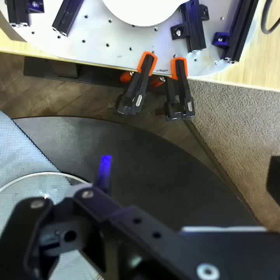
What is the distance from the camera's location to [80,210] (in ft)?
0.358

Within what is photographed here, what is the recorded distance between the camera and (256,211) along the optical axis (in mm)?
1432

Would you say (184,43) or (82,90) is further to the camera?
(82,90)

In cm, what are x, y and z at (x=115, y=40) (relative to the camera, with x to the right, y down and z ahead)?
(-4.8, -19.0, 54.6)

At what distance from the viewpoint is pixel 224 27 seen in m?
0.566

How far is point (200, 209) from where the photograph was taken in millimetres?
606

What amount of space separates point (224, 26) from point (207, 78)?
10.3cm

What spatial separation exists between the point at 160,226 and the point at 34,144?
19.69 inches

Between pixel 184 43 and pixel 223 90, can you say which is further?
pixel 223 90

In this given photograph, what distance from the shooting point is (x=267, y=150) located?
4.637ft

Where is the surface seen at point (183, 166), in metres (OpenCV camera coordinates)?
(0.091, 0.055, 0.597)

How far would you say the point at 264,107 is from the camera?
4.563ft

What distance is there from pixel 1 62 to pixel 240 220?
3.800 feet

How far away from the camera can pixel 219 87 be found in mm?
1353

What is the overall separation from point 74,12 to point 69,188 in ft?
1.065

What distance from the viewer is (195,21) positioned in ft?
1.760

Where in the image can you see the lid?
(10, 205)

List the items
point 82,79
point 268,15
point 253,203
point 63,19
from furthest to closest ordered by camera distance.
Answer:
1. point 253,203
2. point 82,79
3. point 268,15
4. point 63,19
